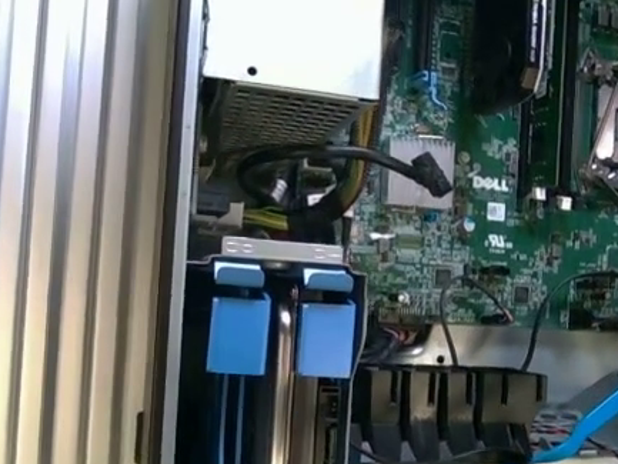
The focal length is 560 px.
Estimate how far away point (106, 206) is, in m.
0.343
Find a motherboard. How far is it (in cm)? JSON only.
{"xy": [518, 200], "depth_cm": 37.4}
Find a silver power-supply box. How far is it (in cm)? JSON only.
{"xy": [297, 37], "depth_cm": 19.1}
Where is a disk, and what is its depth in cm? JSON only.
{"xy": [324, 336], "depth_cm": 20.3}
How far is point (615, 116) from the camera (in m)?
0.388
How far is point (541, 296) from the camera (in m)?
0.378
